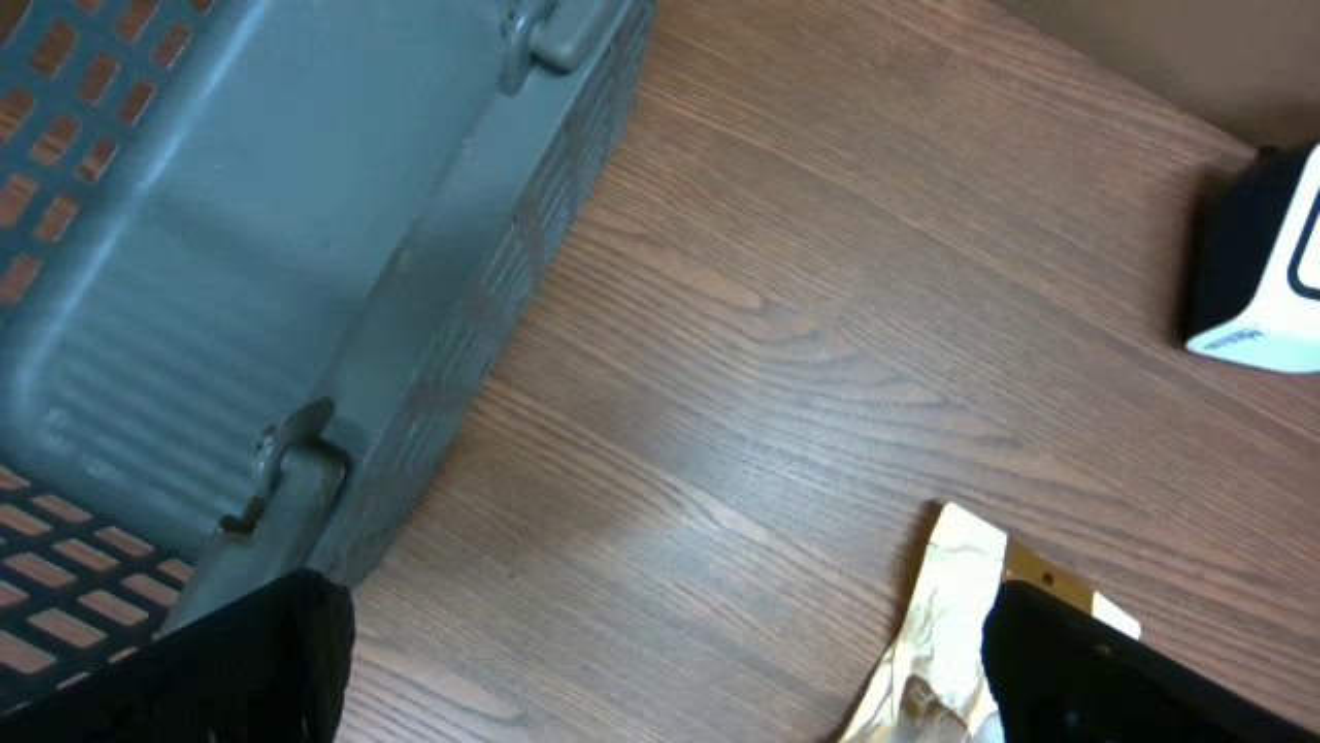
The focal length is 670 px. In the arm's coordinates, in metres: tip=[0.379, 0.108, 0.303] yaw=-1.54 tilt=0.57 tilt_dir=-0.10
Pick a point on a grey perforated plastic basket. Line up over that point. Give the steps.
Grey perforated plastic basket: pixel (300, 168)
Going straight down, the gripper lands at: (618, 484)
Gap right in the image ≈ -0.195 m
Gap up in the image ≈ 0.187 m
Image right, in the arm's axes = (cos(yaw), sin(yaw)) = (cos(-1.54), sin(-1.54)) = (0.031, -1.000)
Image up, in the arm's axes = (-sin(yaw), cos(yaw)) = (1.000, 0.031)
Move = gap right × image right + gap up × image up = -0.195 × (0.031, -1.000) + 0.187 × (1.000, 0.031) = (0.181, 0.201) m
New position = tip + move = (0.379, 0.108) + (0.181, 0.201) = (0.560, 0.309) m
Distance to move = √(0.181² + 0.201²) = 0.270 m
Lined up to begin with (within 0.02 m)? 0.270 ≥ 0.02, so no
